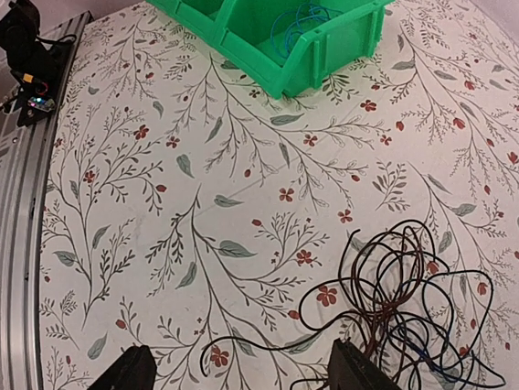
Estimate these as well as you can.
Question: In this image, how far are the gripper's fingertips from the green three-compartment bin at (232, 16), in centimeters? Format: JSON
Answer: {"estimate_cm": 33.7}

